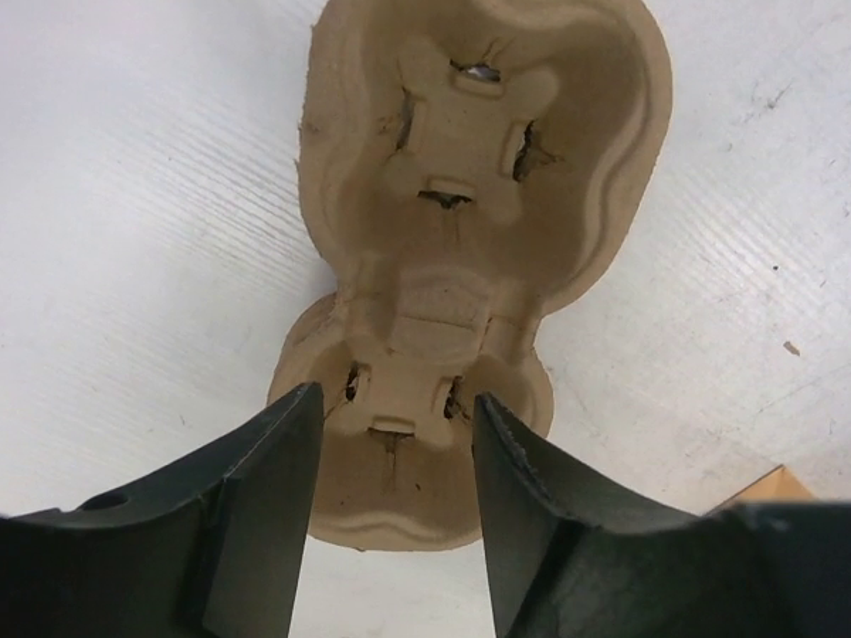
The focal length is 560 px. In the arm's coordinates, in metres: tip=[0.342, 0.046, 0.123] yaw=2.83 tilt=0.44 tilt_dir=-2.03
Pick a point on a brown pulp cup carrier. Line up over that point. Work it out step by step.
Brown pulp cup carrier: at (484, 124)
Where the gripper would land: (392, 331)
Error right in the picture ≈ 0.031 m
Error up in the picture ≈ 0.065 m
Picture right, in the arm's axes = (cos(yaw), sin(yaw)) = (cos(2.83), sin(2.83)) = (-0.952, 0.307)
Picture up, in the arm's axes = (-sin(yaw), cos(yaw)) = (-0.307, -0.952)
Move = error right × picture right + error up × picture up = 0.031 × (-0.952, 0.307) + 0.065 × (-0.307, -0.952) = (-0.049, -0.052) m
Target = tip + move = (0.342, 0.046) + (-0.049, -0.052) = (0.293, -0.006) m
Distance to move = √((-0.049)² + (-0.052)²) = 0.071 m
Lined up before moving (within 0.02 m)? 0.071 ≥ 0.02, so no
